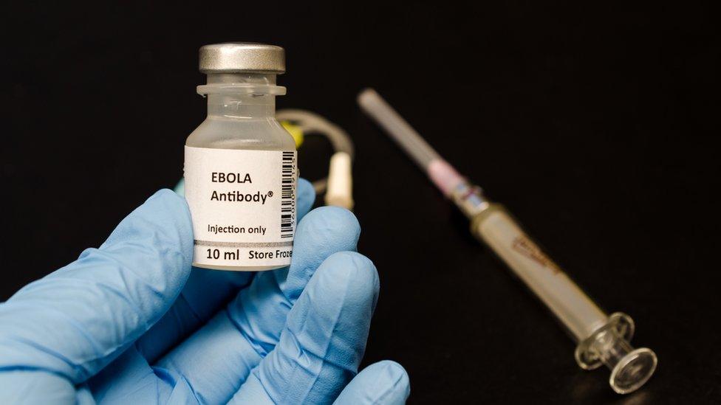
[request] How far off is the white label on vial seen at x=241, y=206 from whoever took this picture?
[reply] around 8.7 inches
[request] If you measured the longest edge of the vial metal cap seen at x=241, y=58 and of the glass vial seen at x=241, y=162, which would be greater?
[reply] the glass vial
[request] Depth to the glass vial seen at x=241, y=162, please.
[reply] around 8.7 inches
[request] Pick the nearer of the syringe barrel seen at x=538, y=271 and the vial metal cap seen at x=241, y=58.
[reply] the vial metal cap
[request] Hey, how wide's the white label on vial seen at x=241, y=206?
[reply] around 1.0 inches
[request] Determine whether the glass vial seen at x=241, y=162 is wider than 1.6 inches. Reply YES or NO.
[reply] NO
